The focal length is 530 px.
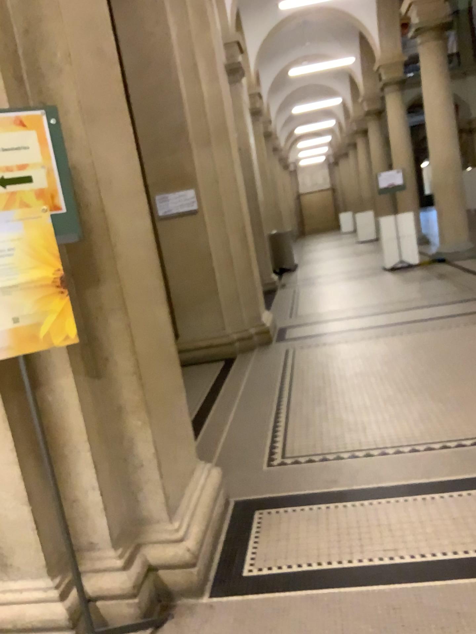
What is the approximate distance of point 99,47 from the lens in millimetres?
2068

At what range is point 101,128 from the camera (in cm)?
200

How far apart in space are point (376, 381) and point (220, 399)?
4.08 ft

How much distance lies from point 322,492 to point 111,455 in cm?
112

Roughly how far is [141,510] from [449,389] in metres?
2.45

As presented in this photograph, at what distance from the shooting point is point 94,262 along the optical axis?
6.39ft

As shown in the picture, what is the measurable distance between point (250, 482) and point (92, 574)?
1083 mm

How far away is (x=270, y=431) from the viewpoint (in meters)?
3.53

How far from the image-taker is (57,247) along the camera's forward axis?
164 cm

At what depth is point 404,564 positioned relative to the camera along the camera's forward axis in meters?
2.02

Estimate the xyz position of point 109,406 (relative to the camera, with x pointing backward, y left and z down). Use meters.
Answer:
(-2.07, 0.50, 0.35)

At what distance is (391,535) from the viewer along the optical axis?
2.22m

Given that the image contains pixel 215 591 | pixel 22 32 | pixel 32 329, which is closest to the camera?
pixel 32 329

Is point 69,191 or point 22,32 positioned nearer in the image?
point 69,191

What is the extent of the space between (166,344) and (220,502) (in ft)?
2.80

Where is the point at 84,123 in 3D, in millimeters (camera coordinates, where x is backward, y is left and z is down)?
(-1901, 550, -682)

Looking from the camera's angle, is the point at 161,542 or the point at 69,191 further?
the point at 161,542

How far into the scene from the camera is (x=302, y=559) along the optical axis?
2154mm

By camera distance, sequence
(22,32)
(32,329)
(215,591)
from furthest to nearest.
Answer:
(215,591) > (22,32) > (32,329)

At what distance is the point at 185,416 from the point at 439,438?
145 centimetres

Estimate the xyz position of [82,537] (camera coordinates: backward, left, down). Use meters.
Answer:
(-2.00, 0.59, 0.83)

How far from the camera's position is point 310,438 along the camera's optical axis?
3.30 m

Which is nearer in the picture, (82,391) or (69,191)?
(69,191)
